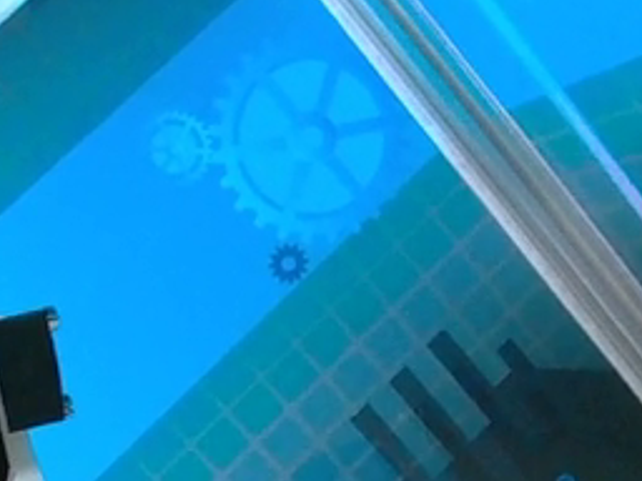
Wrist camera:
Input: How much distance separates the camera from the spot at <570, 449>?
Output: 83.7 centimeters
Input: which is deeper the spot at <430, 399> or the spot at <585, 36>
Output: the spot at <430, 399>
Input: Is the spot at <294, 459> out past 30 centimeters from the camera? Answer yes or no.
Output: yes
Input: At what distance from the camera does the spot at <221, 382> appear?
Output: 74.0 centimeters
